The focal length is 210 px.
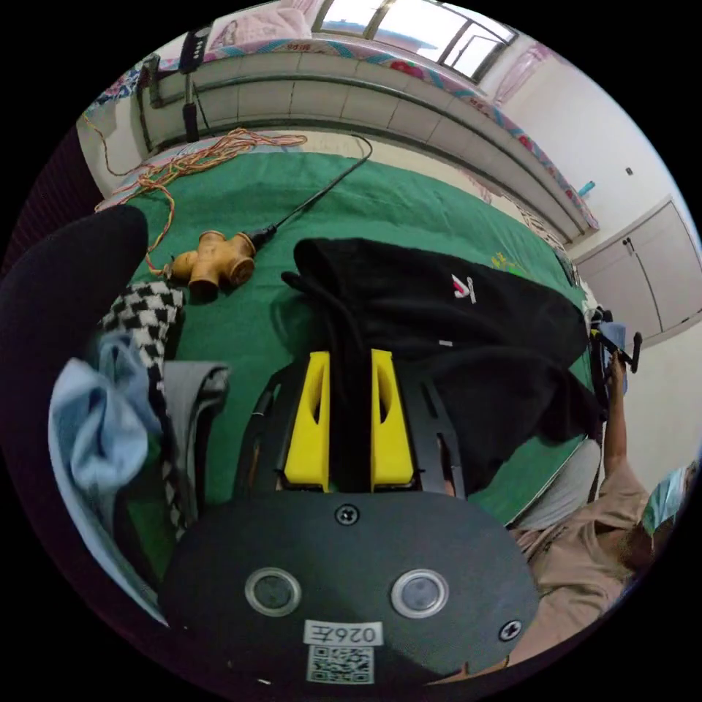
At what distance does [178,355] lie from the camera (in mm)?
208

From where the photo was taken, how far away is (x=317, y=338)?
262 mm

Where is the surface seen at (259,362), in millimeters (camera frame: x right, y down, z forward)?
(-115, 7, 237)

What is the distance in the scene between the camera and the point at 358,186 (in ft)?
1.101

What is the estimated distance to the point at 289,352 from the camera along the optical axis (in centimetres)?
24.8

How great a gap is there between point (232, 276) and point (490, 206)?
78.6 cm

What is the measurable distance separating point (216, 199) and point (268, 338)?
30.5 cm

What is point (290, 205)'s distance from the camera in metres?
0.300

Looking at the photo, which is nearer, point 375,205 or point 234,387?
point 234,387

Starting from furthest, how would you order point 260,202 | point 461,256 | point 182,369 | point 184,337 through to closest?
point 461,256, point 260,202, point 184,337, point 182,369

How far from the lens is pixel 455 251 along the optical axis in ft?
1.253

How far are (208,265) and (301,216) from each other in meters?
0.188

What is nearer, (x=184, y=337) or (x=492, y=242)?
(x=184, y=337)

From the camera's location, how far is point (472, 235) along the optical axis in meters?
0.414

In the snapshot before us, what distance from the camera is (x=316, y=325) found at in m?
0.265

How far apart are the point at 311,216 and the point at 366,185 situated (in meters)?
0.152

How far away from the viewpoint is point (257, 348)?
240 mm

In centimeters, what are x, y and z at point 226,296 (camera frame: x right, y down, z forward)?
(-17.5, -8.2, 24.4)

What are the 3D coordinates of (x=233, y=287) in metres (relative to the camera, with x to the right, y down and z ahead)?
(-0.168, -0.097, 0.250)

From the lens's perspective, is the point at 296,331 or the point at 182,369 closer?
the point at 182,369

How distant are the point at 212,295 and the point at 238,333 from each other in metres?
0.073

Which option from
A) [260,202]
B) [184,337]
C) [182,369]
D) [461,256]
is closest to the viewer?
[182,369]

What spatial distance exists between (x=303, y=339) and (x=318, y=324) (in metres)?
0.029
